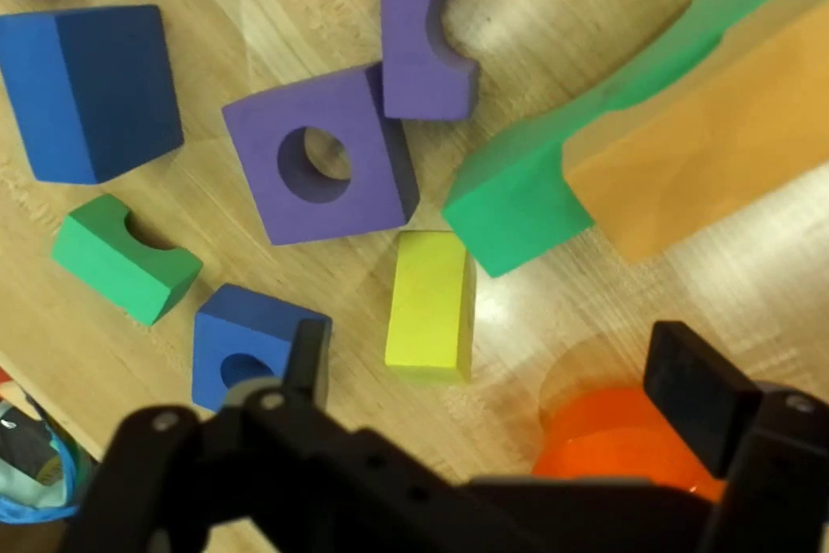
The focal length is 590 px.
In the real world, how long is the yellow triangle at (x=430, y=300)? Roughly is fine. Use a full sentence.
At its longest, the yellow triangle at (x=430, y=300) measures roughly 8 centimetres.

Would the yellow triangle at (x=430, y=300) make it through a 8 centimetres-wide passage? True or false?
true

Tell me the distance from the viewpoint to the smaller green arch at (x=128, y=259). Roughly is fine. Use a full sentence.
From the viewpoint of this photo, the smaller green arch at (x=128, y=259) is 35 centimetres away.

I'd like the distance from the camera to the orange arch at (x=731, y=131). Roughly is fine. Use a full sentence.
Along the camera's viewing axis, the orange arch at (x=731, y=131) is 16 centimetres out.

